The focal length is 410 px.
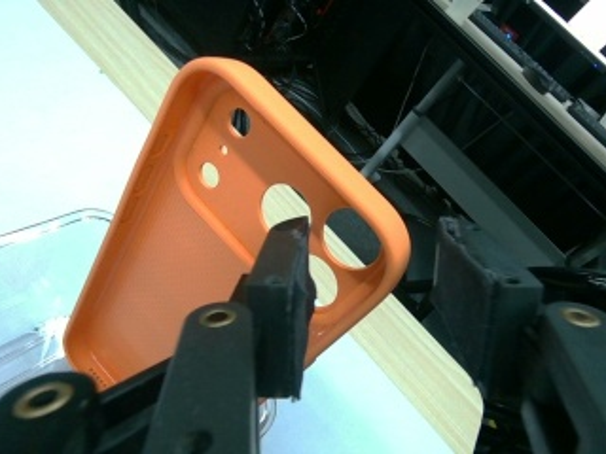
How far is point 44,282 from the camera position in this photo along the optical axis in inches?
8.08

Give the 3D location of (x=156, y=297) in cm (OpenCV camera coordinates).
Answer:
(-4.6, 2.3, 13.5)

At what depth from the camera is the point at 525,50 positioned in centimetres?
124.2

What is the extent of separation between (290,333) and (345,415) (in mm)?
195

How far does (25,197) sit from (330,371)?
7.65 inches

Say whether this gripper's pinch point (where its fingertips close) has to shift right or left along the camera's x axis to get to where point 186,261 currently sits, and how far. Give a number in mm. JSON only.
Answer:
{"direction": "left", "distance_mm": 51}

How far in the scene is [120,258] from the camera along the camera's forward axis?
0.446ft

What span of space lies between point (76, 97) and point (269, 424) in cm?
24.6

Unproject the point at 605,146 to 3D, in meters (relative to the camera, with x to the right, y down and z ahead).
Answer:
(0.753, -0.201, 0.955)

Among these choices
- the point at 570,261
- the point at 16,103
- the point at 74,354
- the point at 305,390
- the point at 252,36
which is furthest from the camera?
the point at 252,36

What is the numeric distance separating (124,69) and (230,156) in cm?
33.0

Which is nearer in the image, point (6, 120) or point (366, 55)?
point (6, 120)

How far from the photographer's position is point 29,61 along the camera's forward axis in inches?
11.45

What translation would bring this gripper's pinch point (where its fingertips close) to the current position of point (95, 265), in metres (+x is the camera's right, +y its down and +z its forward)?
(-0.084, 0.006, 0.024)

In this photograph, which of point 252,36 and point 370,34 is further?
point 252,36

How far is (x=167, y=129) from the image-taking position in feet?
0.309

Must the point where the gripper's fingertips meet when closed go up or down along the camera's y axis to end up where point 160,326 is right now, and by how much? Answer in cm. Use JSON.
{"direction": "down", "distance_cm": 2.7}

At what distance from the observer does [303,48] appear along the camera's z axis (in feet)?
6.134

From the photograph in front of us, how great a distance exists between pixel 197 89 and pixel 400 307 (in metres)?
0.299

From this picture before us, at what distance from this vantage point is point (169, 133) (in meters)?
0.096

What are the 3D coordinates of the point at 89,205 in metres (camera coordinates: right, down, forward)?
(-0.120, -0.012, 0.244)

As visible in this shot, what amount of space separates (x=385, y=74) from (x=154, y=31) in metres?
0.873

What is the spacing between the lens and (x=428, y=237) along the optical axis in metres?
0.875

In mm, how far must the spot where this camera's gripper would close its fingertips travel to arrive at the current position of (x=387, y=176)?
1754

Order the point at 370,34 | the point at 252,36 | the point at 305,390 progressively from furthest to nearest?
the point at 252,36, the point at 370,34, the point at 305,390

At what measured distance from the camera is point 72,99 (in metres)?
0.289

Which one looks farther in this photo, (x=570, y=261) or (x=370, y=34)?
(x=370, y=34)
